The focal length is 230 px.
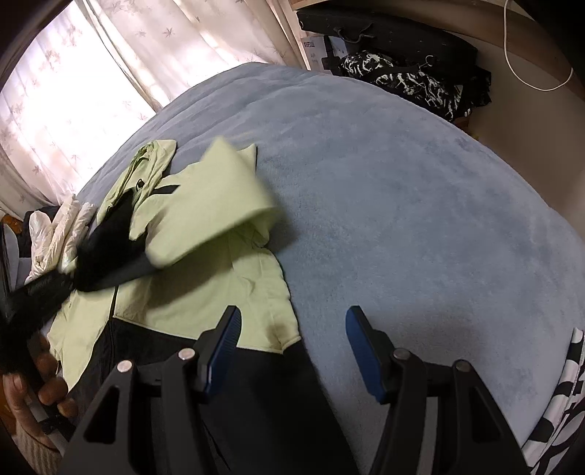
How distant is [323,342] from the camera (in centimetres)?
15.4

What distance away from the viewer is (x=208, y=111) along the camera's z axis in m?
0.516

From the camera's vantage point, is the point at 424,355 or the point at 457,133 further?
the point at 457,133

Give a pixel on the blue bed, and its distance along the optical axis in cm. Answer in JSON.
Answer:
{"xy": [402, 190], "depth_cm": 19.9}

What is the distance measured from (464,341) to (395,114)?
12.36 inches

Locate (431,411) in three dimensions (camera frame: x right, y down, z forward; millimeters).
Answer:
(92, 107, 100)

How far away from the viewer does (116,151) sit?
0.932 metres

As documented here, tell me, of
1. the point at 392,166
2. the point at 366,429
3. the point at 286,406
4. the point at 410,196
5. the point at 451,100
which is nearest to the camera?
the point at 366,429

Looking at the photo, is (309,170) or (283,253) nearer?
(283,253)

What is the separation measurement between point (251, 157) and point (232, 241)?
0.153 m

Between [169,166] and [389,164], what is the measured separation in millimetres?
443

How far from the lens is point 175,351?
0.616 ft

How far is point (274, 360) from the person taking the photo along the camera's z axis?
149 mm

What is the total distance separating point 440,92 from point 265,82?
0.527 meters

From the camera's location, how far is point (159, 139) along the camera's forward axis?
55.6 centimetres

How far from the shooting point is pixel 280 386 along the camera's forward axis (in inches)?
5.42

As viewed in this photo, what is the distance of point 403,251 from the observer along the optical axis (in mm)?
168

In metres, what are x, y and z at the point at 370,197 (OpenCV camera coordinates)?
(0.076, -0.054, 0.208)
